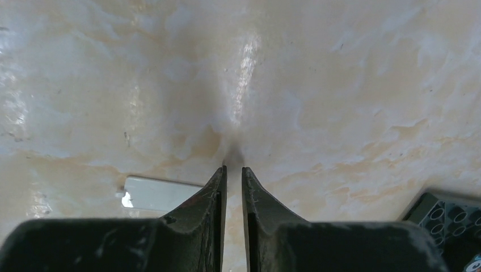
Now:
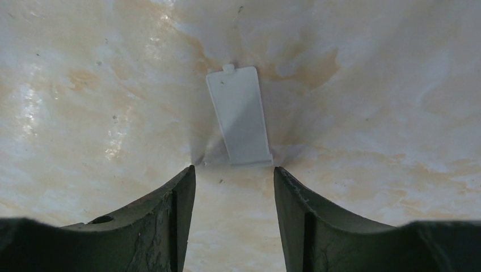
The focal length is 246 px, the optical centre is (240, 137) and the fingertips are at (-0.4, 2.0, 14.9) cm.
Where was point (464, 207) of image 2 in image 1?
[404, 175]
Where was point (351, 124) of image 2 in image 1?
[262, 163]
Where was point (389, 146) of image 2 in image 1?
[303, 163]
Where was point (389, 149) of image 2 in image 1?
[304, 165]
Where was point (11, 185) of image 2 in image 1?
out of view
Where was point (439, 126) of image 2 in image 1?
[328, 133]
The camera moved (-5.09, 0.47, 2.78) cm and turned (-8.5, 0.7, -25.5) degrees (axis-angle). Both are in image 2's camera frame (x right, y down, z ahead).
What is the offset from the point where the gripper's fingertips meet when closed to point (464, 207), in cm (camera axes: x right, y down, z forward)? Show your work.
Same point in image 1: (404, 175)
Lens distortion: small
Corrected for the turn = (404, 175) rotated by (8.5, -0.7, 25.5) degrees = (371, 203)
Disparity in x = 371 - 464 = -93 px
Pixels from centre = 371 - 240 = 131 px
Depth = (focal length · move right - pixels from centre · move ahead) / disparity = (246 · (-5.09) - 131 · 2.78) / (-93) = (-1252.14 - 364.18) / (-93) = -1616.32 / (-93) = 17.4 cm
Right of the camera ≈ 16.0 cm
Down from the camera ≈ 5.0 cm
From the fingertips = (right, down, depth) - fingertips = (16.0, 5.0, 17.4) - (-0.4, 2.0, 14.9) = (16.4, 3.0, 2.5) cm
Would closing now pinch that exact spot? no
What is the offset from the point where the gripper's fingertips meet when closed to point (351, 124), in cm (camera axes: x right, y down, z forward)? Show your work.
Same point in image 1: (262, 163)
Lens distortion: small
Corrected for the turn = (262, 163) rotated by (8.5, -0.7, 25.5) degrees = (254, 134)
Disparity in x = 254 - 351 = -97 px
Pixels from centre = 254 - 240 = 14 px
Depth = (focal length · move right - pixels from centre · move ahead) / disparity = (246 · (-5.09) - 14 · 2.78) / (-97) = (-1252.14 - 38.92) / (-97) = -1291.06 / (-97) = 13.3 cm
Right of the camera = (x - centre x) · depth / focal length = (351 - 240) · 13.3 / 246 = 6.0 cm
Down from the camera = (y - centre y) · depth / focal length = (124 - 137) · 13.3 / 246 = -0.7 cm
From the fingertips = (right, down, depth) - fingertips = (6.0, -0.7, 13.3) - (-0.4, 2.0, 14.9) = (6.4, -2.7, -1.6) cm
Would closing now pinch that exact spot? no
